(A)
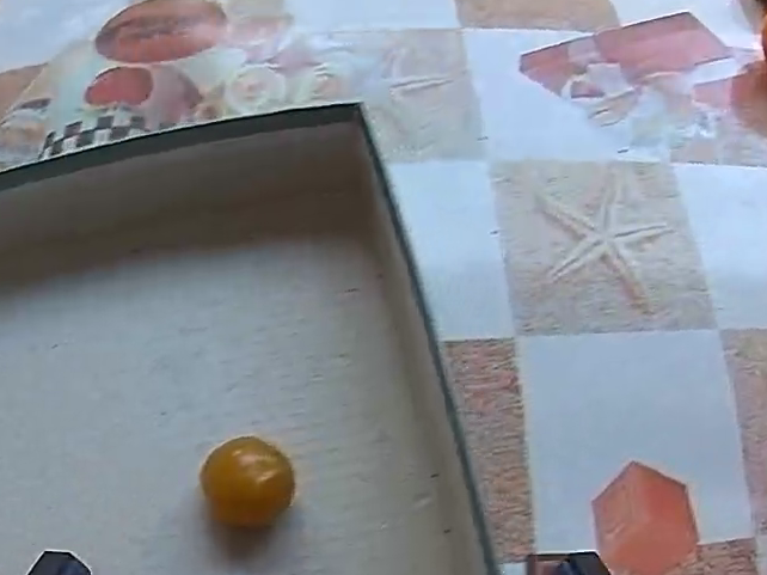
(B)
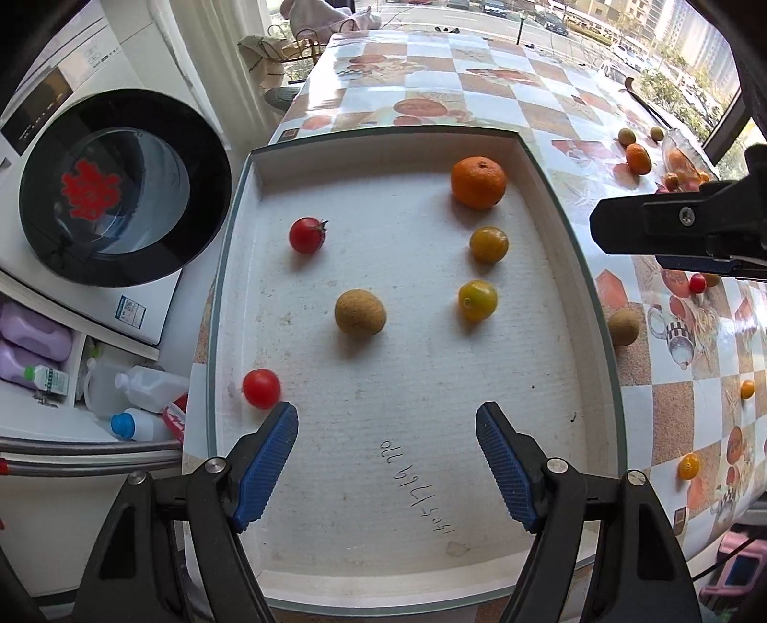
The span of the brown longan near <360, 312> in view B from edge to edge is 1.0 inches.
